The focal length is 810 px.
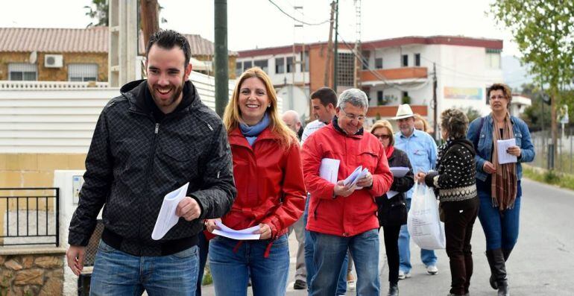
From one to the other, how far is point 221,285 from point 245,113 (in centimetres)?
112

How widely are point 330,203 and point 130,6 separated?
714cm

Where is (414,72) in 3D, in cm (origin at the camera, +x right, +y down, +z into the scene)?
(1067, -632, 6775)

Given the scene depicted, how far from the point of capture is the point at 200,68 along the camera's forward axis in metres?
18.9

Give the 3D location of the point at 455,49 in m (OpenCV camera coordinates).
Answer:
(14.44, -8.45, 69.31)

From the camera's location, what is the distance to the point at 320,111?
8438 millimetres

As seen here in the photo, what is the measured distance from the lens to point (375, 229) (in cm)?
630

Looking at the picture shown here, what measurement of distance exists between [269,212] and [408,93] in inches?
2582

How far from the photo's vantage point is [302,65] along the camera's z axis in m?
67.1

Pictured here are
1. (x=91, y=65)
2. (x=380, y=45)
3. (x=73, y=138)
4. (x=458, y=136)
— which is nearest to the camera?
(x=458, y=136)

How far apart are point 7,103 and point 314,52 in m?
56.8

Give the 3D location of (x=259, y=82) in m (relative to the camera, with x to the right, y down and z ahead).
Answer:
(-0.18, -0.43, 5.30)

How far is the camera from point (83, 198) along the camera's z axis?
398 centimetres

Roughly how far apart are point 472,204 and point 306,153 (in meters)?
2.32

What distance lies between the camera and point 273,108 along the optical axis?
535 centimetres

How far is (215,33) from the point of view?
30.2 feet

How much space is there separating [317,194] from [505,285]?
2902mm

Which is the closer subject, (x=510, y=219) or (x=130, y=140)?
(x=130, y=140)

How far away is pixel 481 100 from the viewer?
72.6 m

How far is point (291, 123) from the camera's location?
31.6 ft

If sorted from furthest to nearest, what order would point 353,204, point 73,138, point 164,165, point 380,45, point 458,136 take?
1. point 380,45
2. point 73,138
3. point 458,136
4. point 353,204
5. point 164,165

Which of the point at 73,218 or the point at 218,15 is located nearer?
the point at 73,218

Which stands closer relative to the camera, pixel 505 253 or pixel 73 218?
pixel 73 218
